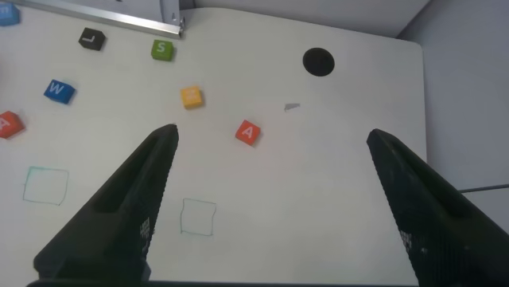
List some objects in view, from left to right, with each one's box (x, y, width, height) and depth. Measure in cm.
- blue letter cube: [44, 80, 31, 24], 39.9 cm
- black letter cube: [79, 28, 27, 23], 42.4 cm
- green letter cube: [151, 40, 22, 21], 43.0 cm
- yellow cube: [181, 86, 22, 22], 41.4 cm
- red letter cube: [235, 120, 26, 26], 40.7 cm

